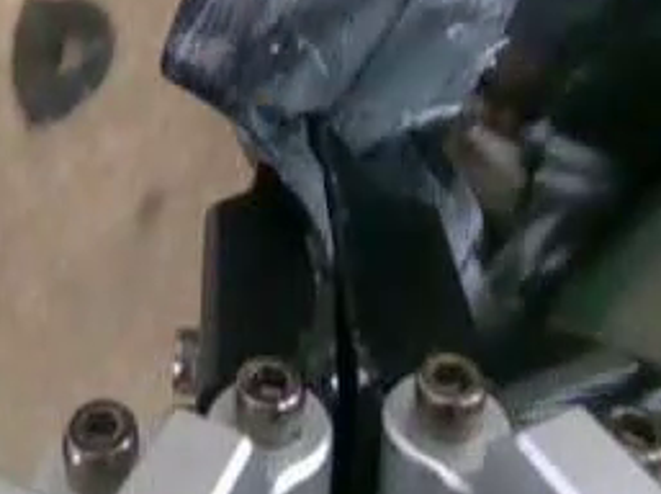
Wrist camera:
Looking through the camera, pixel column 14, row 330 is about 439 millimeters away.
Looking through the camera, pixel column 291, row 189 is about 123 millimeters away.
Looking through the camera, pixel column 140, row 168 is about 461 millimeters away.
